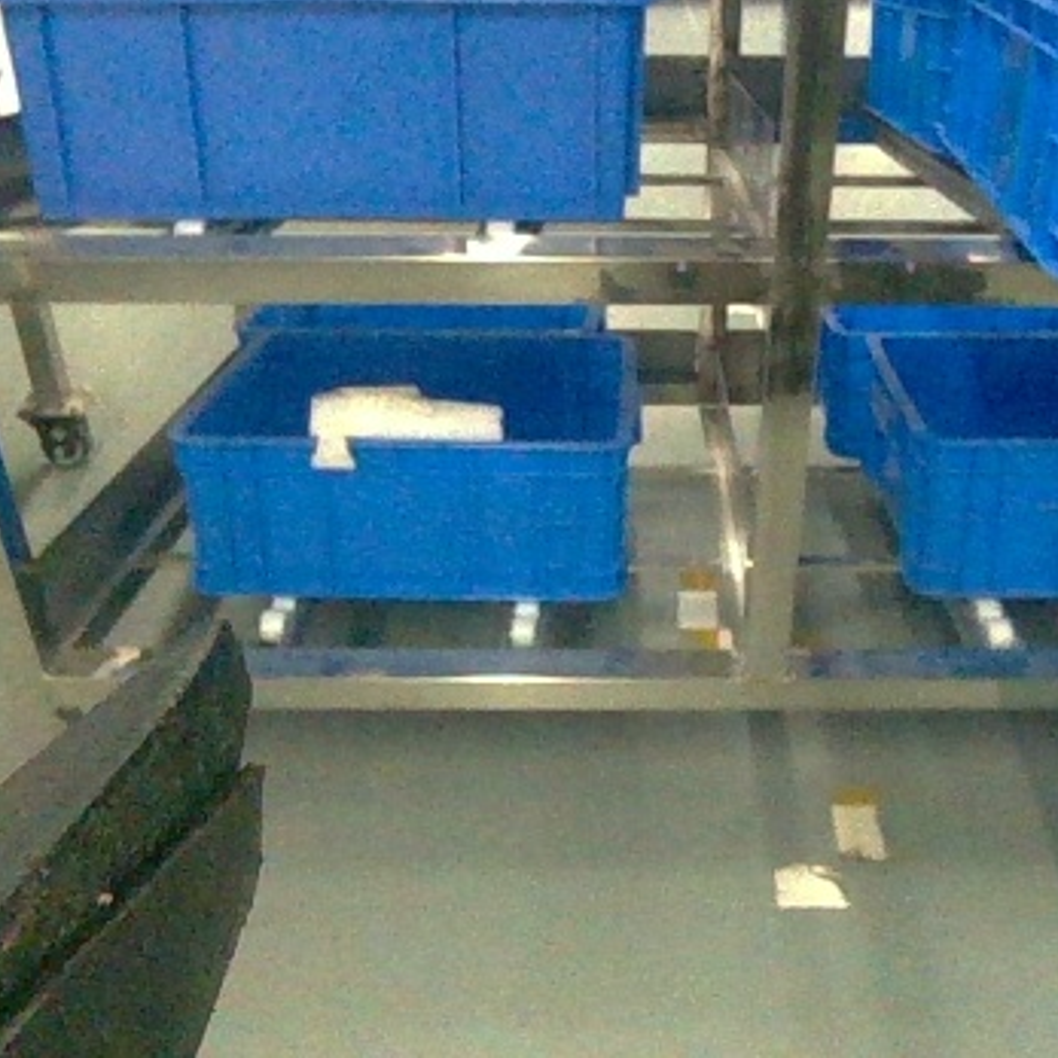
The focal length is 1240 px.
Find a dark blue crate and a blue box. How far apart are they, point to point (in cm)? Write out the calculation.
Dark blue crate: at (1047, 464), depth ≈ 113.5 cm
Blue box: at (519, 516), depth ≈ 114.3 cm
Difference in the image plane ≈ 48.7 cm
Depth difference = 114.3 − 113.5 = 0.8 cm
Total distance = √(difference in the image plane² + depth difference²) = √(48.7² + 0.8²) = 48.7 cm
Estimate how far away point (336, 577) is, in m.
1.172
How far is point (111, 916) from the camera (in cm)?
7.9
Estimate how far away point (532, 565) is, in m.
1.164
